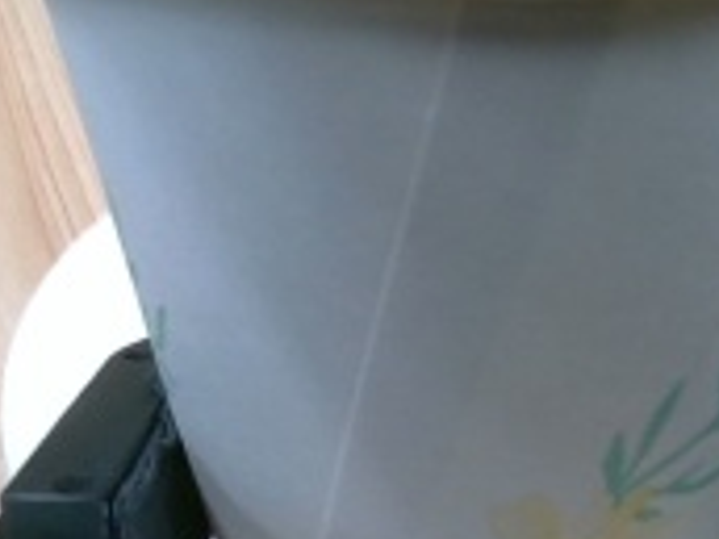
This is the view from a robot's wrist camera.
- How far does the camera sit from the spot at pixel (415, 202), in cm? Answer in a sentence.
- Relative to the camera, the spot at pixel (415, 202) sits at a depth of 4.7 cm.
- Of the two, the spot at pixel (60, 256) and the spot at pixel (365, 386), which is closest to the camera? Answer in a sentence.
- The spot at pixel (60, 256) and the spot at pixel (365, 386) differ in depth, and the closer of them is the spot at pixel (365, 386).
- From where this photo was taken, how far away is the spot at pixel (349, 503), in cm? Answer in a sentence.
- The camera is separated from the spot at pixel (349, 503) by 6.3 cm.
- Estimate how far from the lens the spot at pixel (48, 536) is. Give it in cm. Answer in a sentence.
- The camera's distance to the spot at pixel (48, 536) comes out to 6.7 cm.
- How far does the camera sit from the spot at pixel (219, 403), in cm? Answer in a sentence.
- The depth at the spot at pixel (219, 403) is 6.4 cm.
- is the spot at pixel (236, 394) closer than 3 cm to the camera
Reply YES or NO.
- NO
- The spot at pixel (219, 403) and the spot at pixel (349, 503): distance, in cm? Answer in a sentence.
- The distance of the spot at pixel (219, 403) from the spot at pixel (349, 503) is about 1.2 cm.
